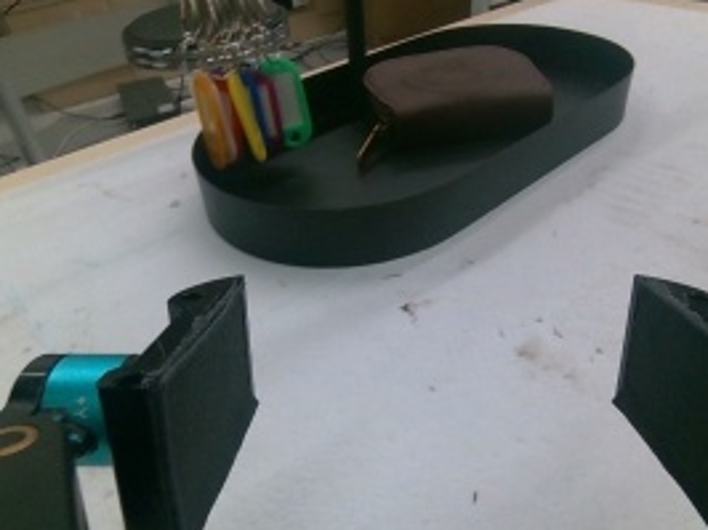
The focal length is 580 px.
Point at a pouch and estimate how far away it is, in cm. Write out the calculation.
Position in the image: (461, 91)
Opposite edges: (377, 111), (547, 77)
Apparent size = sqrt((547 - 377)^2 + (111 - 77)^2) = 173 px
True size ≈ 10.6 cm
Distance from the camera = focal length * true size / apparent size = 580 * 10.6 / 173 = 35.5 cm
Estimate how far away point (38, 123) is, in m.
2.088
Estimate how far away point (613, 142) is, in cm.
34.0
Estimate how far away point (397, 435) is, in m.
0.187
